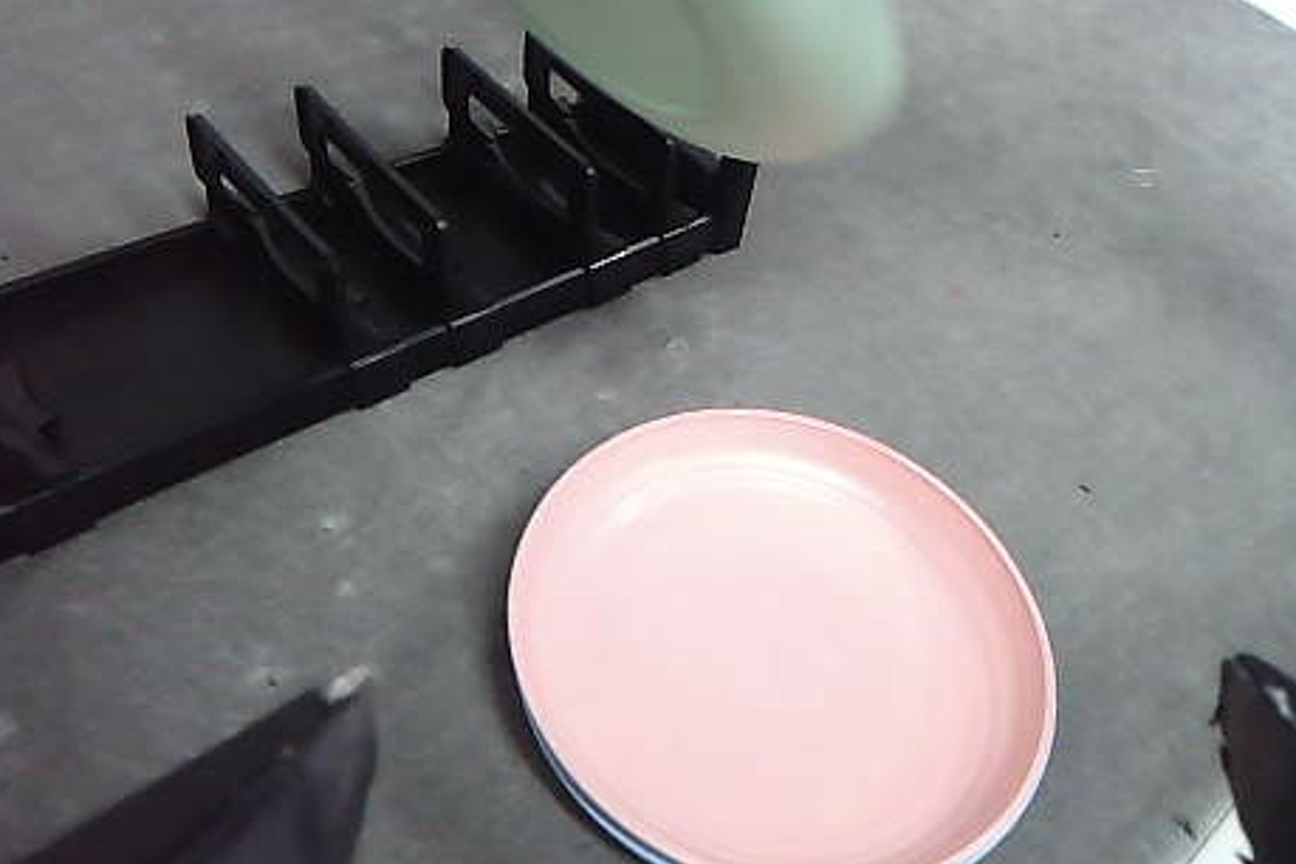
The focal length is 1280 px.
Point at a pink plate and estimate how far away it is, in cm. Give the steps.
Position in the image: (783, 648)
Edge pixels: (528, 528), (1035, 782)
Size in pixels = sqrt((1035 - 528)^2 + (782 - 528)^2) = 567 px
Actual size: about 19.9 cm
Distance from the camera = focal length * actual size / size in pixels = 1280 * 19.9 / 567 = 44.9 cm
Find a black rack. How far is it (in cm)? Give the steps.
Position in the image: (40, 399)
Edge pixels: (196, 117), (327, 417)
Size in pixels = sqrt((327 - 196)^2 + (417 - 117)^2) = 327 px
Actual size: about 13.0 cm
Distance from the camera = focal length * actual size / size in pixels = 1280 * 13.0 / 327 = 50.9 cm
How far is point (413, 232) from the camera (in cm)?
57.0
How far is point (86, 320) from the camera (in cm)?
52.0
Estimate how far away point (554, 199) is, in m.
0.610
